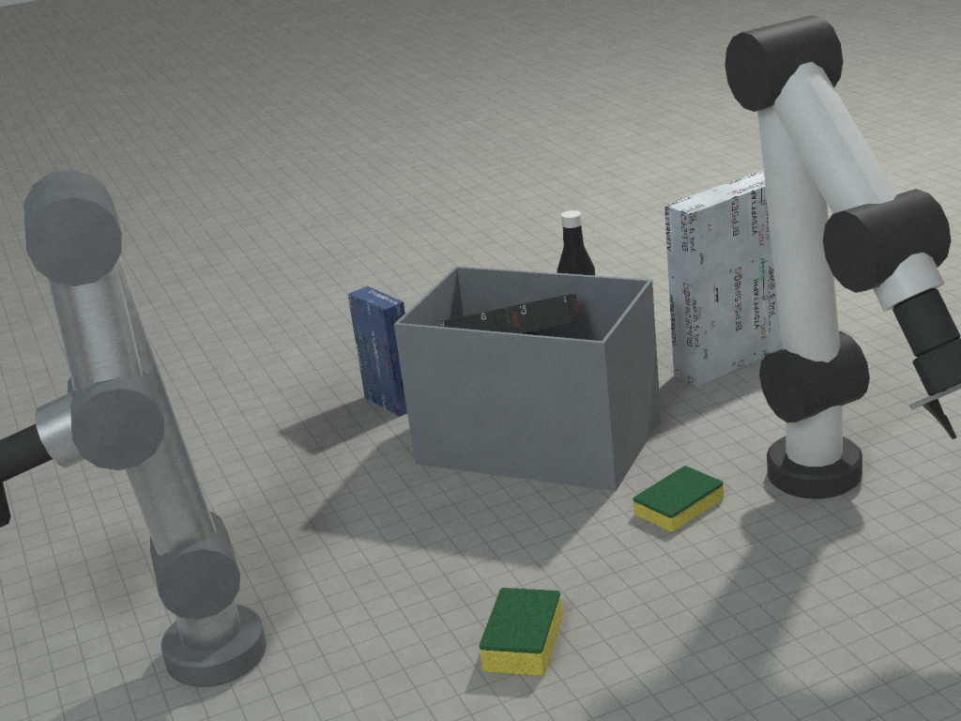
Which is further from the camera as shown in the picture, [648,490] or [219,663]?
[648,490]

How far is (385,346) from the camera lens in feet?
6.747

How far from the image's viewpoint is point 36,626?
1716 millimetres

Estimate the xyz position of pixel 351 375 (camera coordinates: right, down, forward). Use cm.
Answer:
(-20.9, 2.4, 224.7)

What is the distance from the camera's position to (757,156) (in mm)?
2978

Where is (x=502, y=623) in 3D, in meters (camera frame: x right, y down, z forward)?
(0.025, 0.295, 1.557)

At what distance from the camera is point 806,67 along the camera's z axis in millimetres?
1592

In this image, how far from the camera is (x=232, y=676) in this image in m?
1.572

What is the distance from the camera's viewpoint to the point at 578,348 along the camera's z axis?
5.805 ft

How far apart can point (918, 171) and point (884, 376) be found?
894 millimetres

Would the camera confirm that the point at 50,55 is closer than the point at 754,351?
No

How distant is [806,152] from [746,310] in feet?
1.760

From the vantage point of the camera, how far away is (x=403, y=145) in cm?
333.1

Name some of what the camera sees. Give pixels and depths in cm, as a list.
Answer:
- box (523, 316): 190.6 cm

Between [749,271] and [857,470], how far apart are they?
403mm

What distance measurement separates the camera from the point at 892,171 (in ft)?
9.210

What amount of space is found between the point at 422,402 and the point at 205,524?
0.462 meters

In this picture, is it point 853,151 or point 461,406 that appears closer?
point 853,151
